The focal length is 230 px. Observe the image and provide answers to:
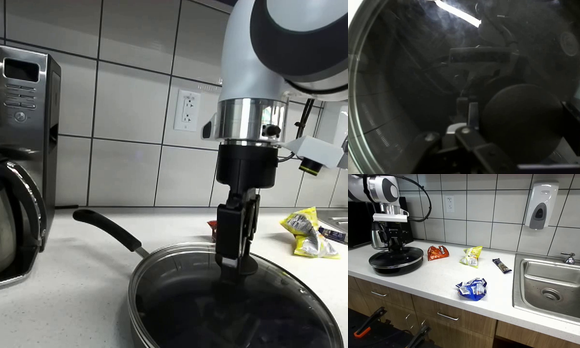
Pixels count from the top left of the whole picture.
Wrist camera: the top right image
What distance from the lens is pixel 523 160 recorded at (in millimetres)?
148

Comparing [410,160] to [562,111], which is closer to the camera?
[410,160]

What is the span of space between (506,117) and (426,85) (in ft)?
0.398

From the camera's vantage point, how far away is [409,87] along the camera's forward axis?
0.803 feet

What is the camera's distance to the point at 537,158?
0.149 metres

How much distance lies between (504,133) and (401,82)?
136mm

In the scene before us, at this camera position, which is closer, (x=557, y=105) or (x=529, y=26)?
(x=557, y=105)

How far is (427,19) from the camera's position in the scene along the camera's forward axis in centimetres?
22.9

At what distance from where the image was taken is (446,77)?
0.244 meters

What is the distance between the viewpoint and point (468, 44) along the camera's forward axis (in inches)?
9.39

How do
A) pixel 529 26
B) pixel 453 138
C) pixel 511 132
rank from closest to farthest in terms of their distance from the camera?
1. pixel 453 138
2. pixel 511 132
3. pixel 529 26

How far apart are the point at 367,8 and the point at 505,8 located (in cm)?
12.8

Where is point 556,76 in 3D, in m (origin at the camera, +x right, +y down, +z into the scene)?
(0.102, -0.012, 0.247)

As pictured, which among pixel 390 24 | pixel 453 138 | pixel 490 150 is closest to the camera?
pixel 490 150

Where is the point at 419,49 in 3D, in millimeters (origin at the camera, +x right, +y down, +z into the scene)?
(-45, -38, 236)

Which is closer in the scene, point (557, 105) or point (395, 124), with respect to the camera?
point (557, 105)

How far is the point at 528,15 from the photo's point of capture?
0.234 m

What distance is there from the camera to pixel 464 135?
4.64 inches

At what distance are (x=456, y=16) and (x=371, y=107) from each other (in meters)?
0.122

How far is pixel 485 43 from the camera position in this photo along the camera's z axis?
0.239 meters

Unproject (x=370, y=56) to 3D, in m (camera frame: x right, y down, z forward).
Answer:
(-0.085, -0.028, 0.216)

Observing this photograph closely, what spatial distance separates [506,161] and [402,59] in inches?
6.96

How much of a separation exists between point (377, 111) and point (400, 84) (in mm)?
35
